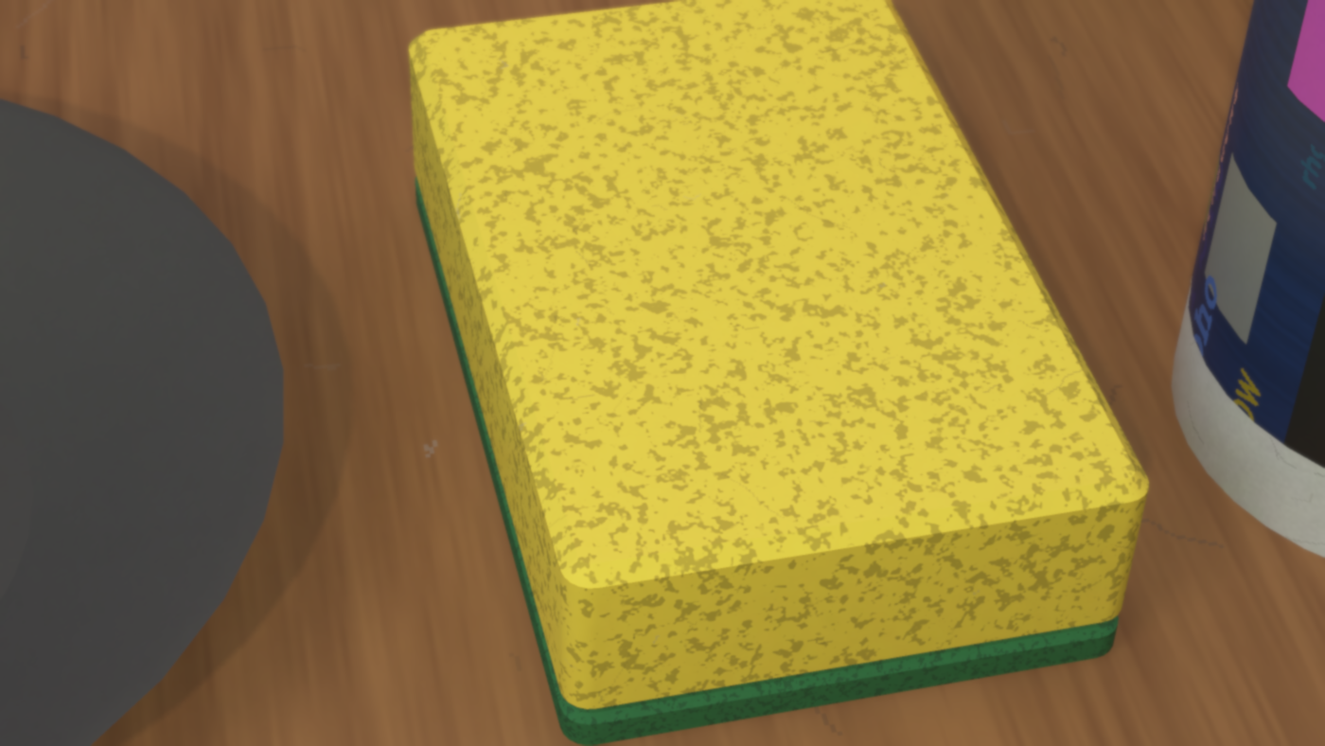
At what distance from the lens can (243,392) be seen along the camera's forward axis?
33.1 centimetres

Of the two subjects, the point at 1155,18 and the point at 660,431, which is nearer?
the point at 660,431

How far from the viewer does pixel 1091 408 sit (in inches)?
12.43

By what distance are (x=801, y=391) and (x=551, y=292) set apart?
0.036m

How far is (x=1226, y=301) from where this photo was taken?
1.108 ft

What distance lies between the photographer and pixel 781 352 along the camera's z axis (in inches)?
12.66

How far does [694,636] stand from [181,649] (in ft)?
0.198

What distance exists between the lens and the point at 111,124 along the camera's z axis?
1.324ft

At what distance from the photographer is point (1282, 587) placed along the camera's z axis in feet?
1.108

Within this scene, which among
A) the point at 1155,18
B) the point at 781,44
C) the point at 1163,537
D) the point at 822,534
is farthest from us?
the point at 1155,18

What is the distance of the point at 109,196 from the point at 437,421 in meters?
0.057

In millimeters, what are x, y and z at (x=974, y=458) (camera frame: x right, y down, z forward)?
(38, 10, 309)

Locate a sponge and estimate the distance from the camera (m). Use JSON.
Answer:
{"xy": [759, 364], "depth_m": 0.320}

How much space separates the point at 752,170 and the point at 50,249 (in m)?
0.100

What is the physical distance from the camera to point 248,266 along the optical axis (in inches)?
14.93

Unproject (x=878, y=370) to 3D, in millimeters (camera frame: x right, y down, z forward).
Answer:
(27, 0, 320)

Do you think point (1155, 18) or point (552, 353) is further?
point (1155, 18)

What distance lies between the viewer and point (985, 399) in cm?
31.6
